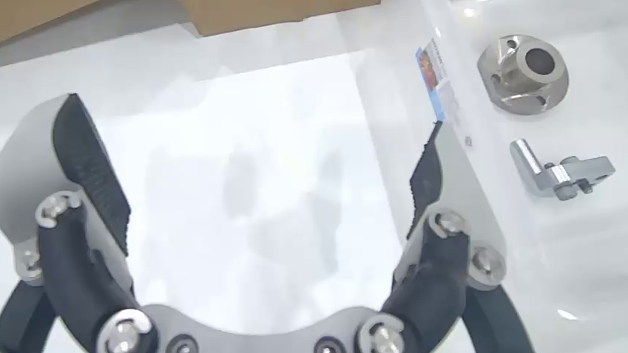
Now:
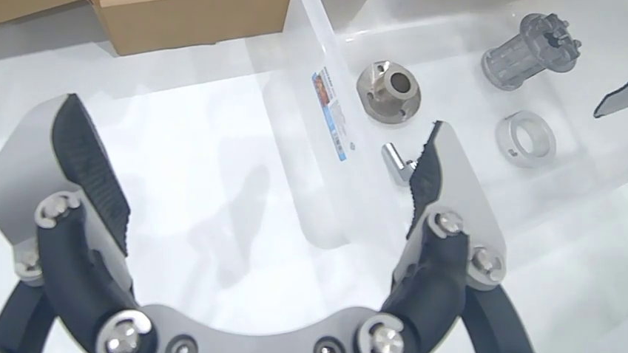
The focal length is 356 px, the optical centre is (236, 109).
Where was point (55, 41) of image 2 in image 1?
[141, 24]
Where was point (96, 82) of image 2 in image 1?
[177, 64]
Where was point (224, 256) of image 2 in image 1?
[302, 256]
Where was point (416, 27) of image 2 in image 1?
out of view
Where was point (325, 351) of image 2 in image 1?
on the gripper
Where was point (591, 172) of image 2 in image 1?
out of view
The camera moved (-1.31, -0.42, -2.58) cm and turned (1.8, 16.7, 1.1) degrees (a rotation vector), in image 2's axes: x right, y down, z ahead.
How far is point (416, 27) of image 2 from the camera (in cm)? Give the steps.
Same point in image 1: out of view, so can't triangulate
Estimated depth: about 34.0 cm
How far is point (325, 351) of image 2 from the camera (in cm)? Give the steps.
Same point in image 1: it moves with the camera, so can't triangulate
Estimated depth: about 6.0 cm
